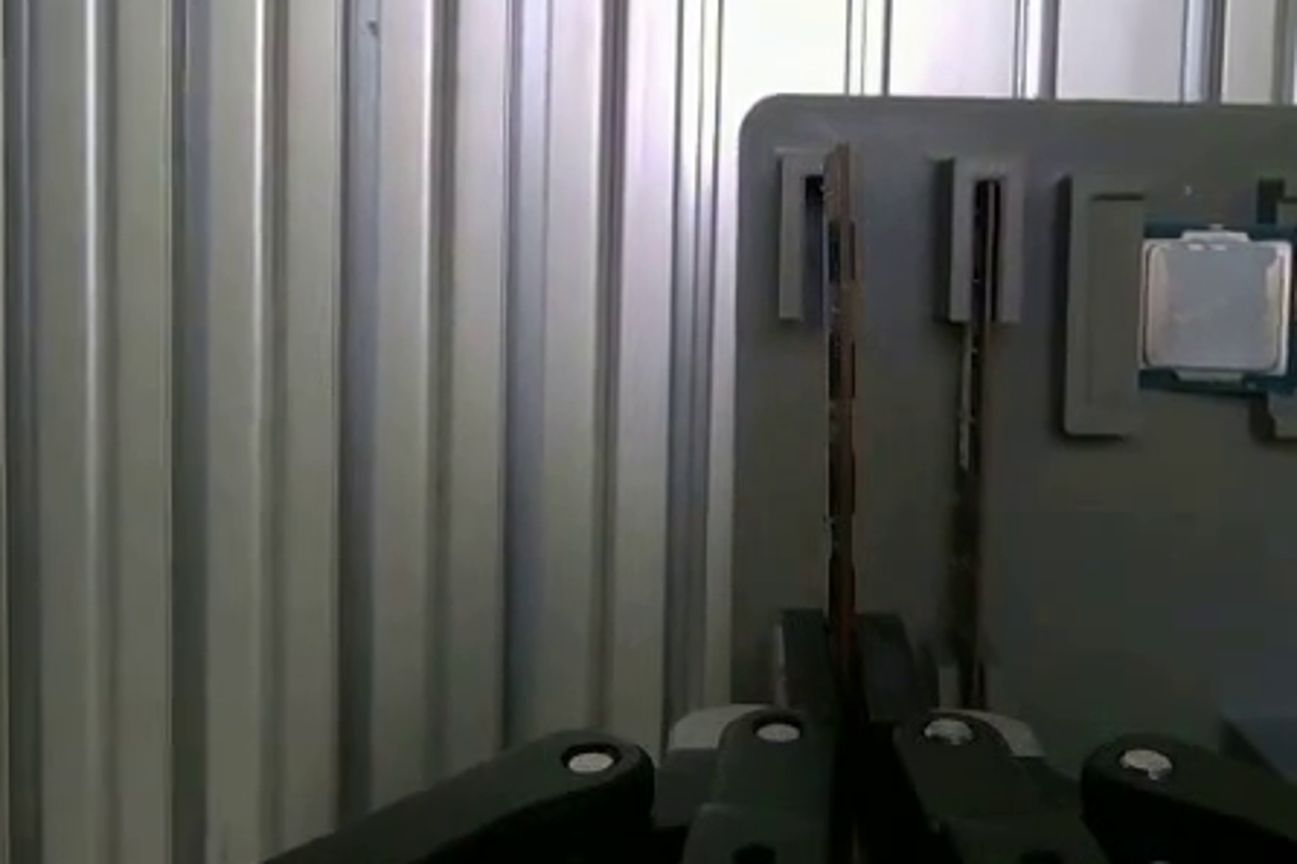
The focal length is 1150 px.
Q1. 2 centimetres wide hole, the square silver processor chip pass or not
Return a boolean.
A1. False

